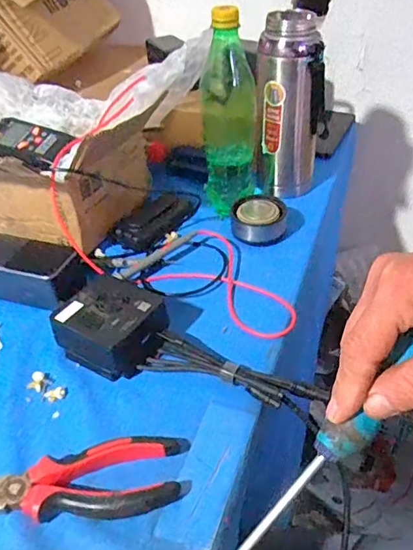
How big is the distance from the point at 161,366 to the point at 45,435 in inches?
4.22

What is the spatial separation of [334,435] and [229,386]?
0.177m

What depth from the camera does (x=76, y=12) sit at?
80.9 centimetres

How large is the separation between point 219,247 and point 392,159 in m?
0.506

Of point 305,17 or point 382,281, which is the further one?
point 305,17

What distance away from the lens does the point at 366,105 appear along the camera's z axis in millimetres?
867

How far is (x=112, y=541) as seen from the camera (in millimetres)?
350

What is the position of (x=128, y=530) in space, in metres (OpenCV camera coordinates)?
(-0.052, 0.175, 0.355)

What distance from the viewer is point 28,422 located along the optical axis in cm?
43.5

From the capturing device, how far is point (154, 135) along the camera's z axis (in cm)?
71.5

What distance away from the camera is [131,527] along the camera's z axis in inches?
14.03

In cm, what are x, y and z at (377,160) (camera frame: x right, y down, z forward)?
(32.5, -21.6, 93.6)

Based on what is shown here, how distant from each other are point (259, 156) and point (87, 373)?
37.3 cm

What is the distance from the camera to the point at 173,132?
71.9 cm

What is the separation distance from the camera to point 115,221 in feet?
2.016

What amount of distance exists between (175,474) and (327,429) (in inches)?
6.26

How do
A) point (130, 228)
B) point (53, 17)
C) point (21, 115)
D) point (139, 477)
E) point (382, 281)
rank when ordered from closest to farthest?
point (382, 281), point (139, 477), point (130, 228), point (21, 115), point (53, 17)

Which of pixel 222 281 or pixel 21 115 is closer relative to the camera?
pixel 222 281

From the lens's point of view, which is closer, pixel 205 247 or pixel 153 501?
pixel 153 501

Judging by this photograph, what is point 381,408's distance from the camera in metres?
0.257

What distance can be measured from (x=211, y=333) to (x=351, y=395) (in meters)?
0.254

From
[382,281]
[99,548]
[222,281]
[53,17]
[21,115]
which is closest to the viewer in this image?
[382,281]

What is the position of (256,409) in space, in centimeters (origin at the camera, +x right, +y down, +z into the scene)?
(4.2, 11.2, 42.0)
